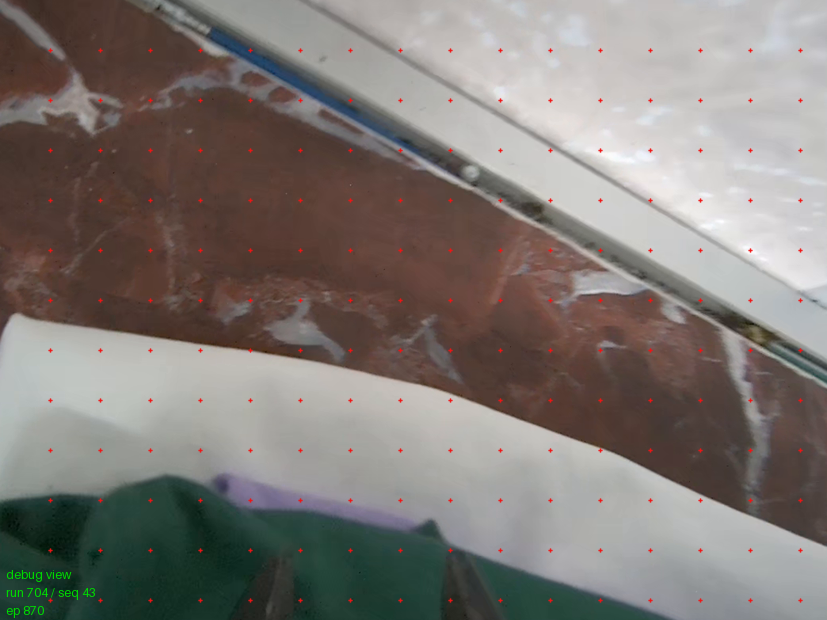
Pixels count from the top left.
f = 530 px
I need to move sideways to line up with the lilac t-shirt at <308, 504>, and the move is 13 millimeters to the left.
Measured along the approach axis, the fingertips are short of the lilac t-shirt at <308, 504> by 34 millimeters.
